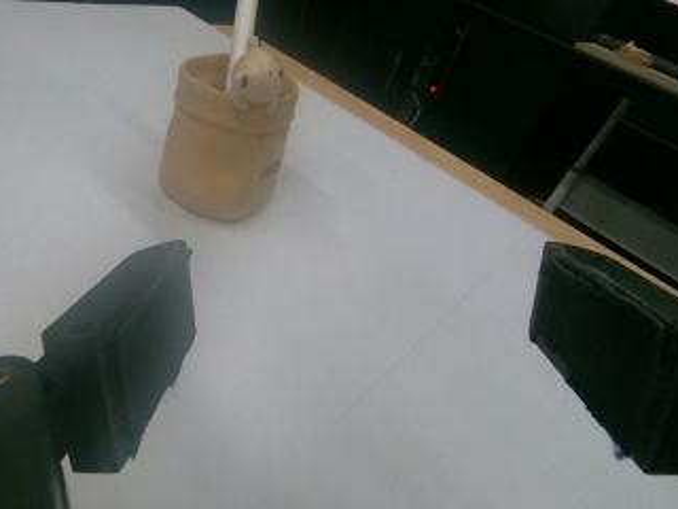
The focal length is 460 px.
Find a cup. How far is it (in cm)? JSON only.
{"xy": [223, 149], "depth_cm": 25.6}
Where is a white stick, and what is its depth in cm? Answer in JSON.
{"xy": [242, 26], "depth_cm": 24.9}
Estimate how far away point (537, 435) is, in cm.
23.0
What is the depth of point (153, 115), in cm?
36.3
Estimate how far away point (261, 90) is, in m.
0.232
